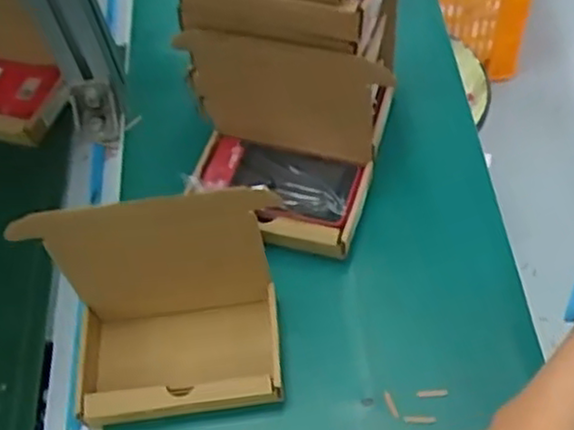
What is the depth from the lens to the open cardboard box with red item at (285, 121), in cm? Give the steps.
Opposite edges: (283, 42), (283, 246)
Real span parallel to the image plane ≈ 14.7 cm
Span in pixels = 246 - 42 = 204 px
Focal length ≈ 710 px
Distance from the camera = focal length × real span / span in pixels = 710 × 14.7 / 204 = 51.2 cm
